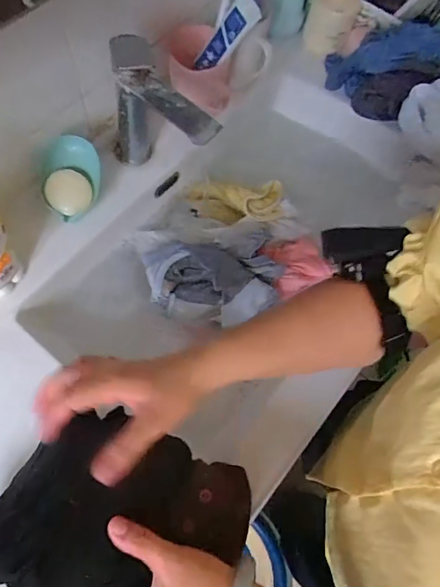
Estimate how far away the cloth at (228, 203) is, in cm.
72.4
